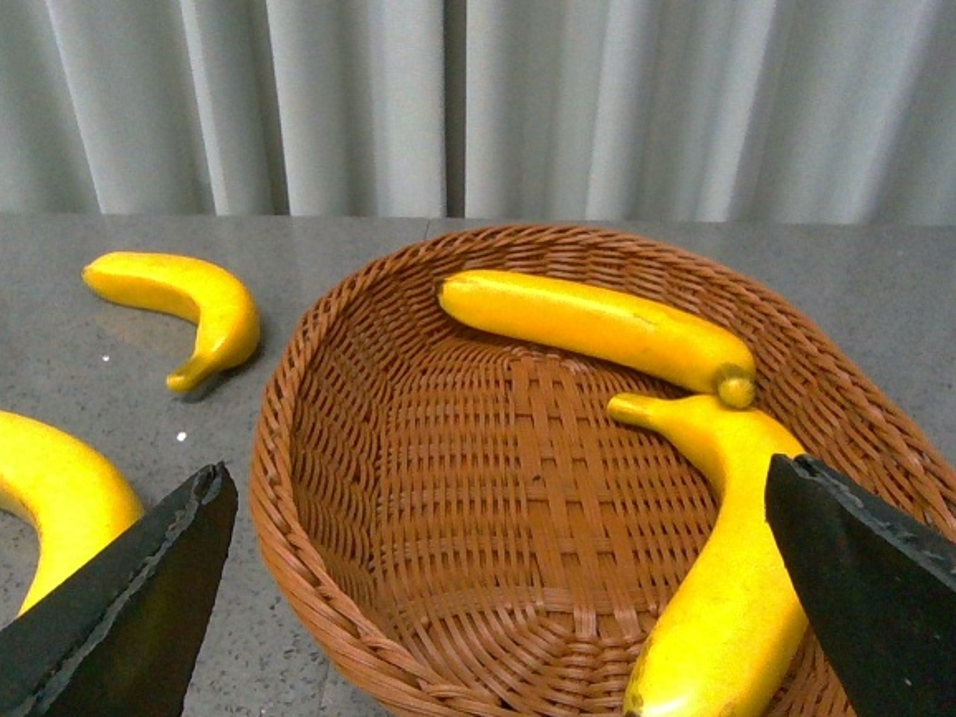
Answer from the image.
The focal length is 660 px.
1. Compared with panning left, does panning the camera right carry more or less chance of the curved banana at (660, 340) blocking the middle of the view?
more
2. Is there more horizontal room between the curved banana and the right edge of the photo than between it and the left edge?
no
